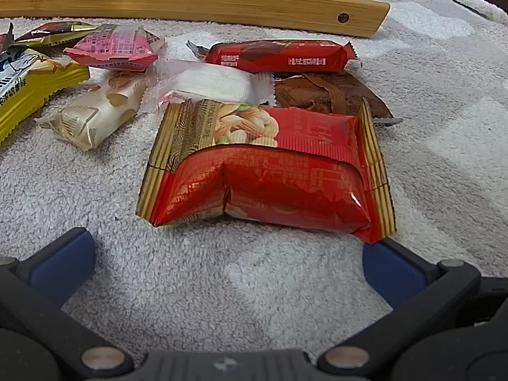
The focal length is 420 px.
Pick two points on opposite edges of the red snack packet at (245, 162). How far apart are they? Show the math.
Actual size ≈ 8.7 cm
Edge pixels: (150, 155), (385, 174)
Size in pixels = √((385 − 150)² + (174 − 155)²) = 236 px
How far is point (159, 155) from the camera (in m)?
0.16
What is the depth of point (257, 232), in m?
0.15
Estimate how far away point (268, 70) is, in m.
0.21
